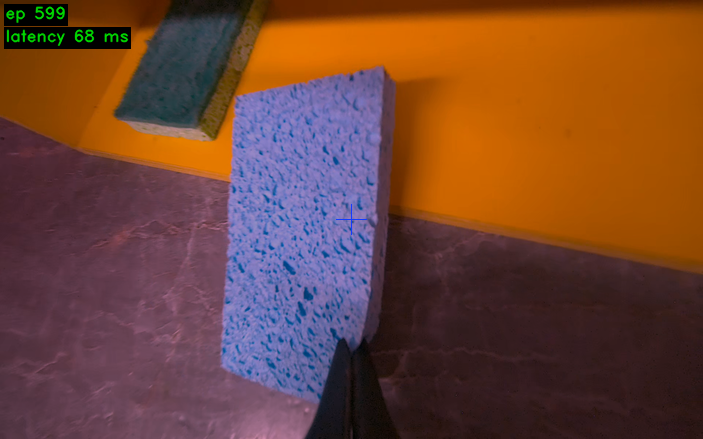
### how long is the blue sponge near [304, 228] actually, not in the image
0.117 metres

